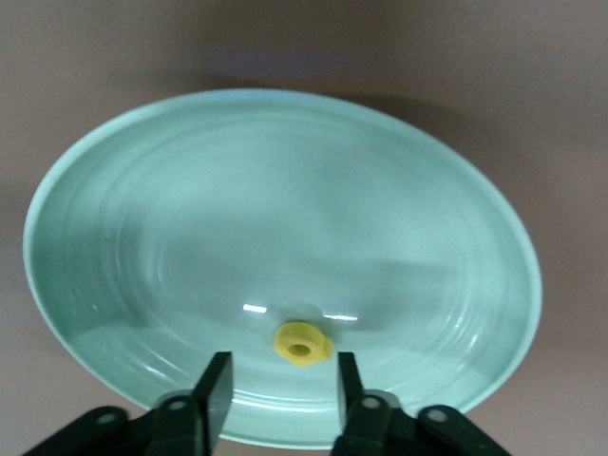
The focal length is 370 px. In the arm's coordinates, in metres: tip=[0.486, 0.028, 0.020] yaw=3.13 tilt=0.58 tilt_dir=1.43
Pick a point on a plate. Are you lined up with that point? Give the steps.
Plate: at (285, 190)
Going straight down, the gripper lands at: (287, 343)
Error right in the picture ≈ 0.002 m
Error up in the picture ≈ 0.080 m
Picture right, in the arm's axes = (cos(yaw), sin(yaw)) = (cos(3.13), sin(3.13)) = (-1.000, 0.012)
Picture up, in the arm's axes = (-sin(yaw), cos(yaw)) = (-0.012, -1.000)
Move = error right · picture right + error up · picture up = 0.002 · (-1.000, 0.012) + 0.080 · (-0.012, -1.000) = (-0.003, -0.080) m
Target = tip + move = (0.486, 0.028) + (-0.003, -0.080) = (0.483, -0.052) m
Length of the move = √((-0.003)² + (-0.080)²) = 0.080 m
Lined up (within 0.02 m)? 0.080 ≥ 0.02, so no
